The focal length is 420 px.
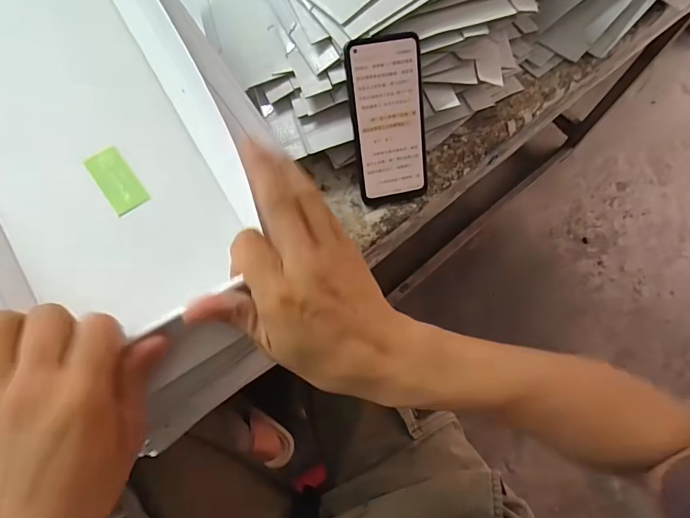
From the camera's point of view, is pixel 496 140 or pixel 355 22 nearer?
pixel 355 22

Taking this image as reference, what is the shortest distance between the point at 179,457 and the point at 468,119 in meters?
0.535

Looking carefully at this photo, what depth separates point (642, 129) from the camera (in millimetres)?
1304

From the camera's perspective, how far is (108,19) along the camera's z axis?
0.335m

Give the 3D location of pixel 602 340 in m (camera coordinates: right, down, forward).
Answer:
(0.689, 0.216, 1.126)

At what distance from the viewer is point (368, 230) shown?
0.456 m

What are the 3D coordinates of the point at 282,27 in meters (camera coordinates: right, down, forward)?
(-0.066, -0.247, 0.450)

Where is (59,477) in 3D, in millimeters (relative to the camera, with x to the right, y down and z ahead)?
(-140, 107, 207)

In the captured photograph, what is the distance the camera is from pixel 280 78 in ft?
1.482

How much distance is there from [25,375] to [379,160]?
1.133ft

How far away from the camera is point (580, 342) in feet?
3.676

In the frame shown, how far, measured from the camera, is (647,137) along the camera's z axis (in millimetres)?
1297

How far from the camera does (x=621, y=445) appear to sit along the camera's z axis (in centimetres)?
26.7

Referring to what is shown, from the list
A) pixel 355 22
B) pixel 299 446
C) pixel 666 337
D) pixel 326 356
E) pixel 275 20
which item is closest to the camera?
pixel 326 356

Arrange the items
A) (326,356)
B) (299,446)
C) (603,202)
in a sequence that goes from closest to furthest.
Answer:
1. (326,356)
2. (299,446)
3. (603,202)

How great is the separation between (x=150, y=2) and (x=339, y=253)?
254 mm

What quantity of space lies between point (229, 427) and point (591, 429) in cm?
67.5

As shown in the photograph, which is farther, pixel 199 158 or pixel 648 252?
pixel 648 252

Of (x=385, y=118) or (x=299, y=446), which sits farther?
(x=299, y=446)

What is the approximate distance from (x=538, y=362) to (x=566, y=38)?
17.79 inches

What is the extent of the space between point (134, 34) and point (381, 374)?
0.320m

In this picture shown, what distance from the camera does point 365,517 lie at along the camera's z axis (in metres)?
0.446

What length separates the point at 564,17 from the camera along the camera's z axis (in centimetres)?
52.0
